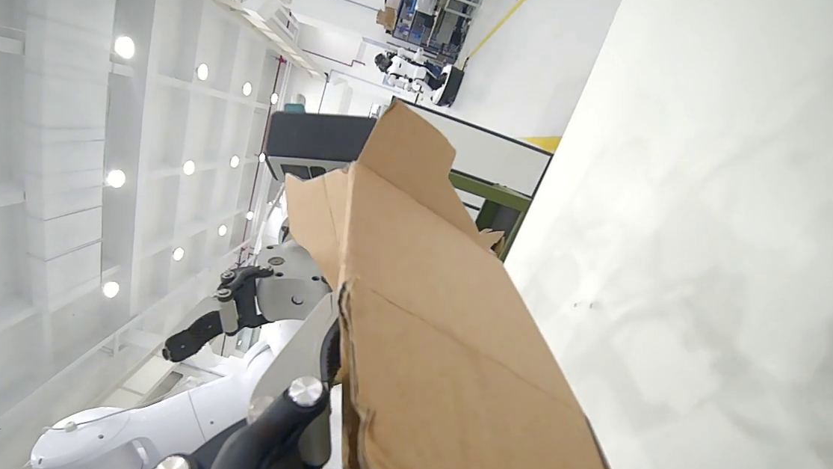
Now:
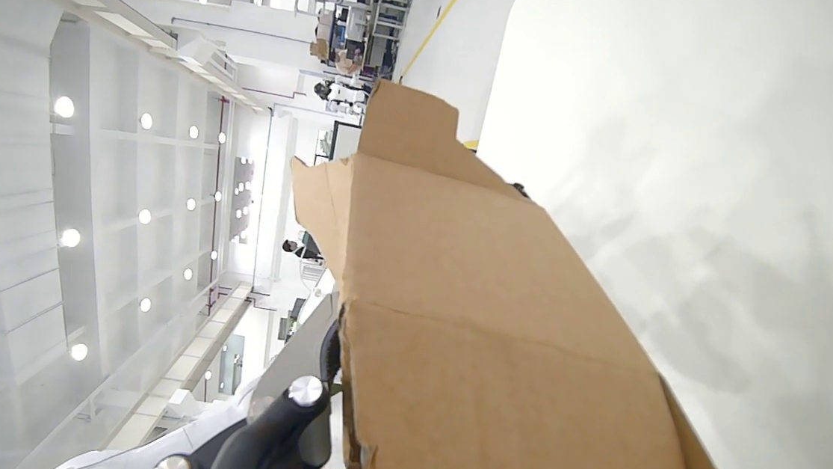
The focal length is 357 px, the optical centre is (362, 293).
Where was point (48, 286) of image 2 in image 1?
[89, 222]
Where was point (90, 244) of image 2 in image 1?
[133, 188]
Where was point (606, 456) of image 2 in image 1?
moved
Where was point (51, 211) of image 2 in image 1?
[101, 149]
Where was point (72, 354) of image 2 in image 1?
[104, 291]
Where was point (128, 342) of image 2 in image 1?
[157, 287]
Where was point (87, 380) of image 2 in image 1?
[115, 317]
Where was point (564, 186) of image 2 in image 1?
[665, 217]
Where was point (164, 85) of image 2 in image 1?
[225, 37]
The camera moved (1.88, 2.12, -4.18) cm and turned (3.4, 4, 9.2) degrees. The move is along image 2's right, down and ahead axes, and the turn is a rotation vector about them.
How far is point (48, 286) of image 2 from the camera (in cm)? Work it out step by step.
Match in image 1: (89, 222)
Lens distortion: too large to triangulate
Estimated depth ≈ 427.2 cm
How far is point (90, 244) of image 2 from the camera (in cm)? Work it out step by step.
Match in image 1: (133, 188)
Lens distortion: too large to triangulate
Estimated depth ≈ 450.7 cm
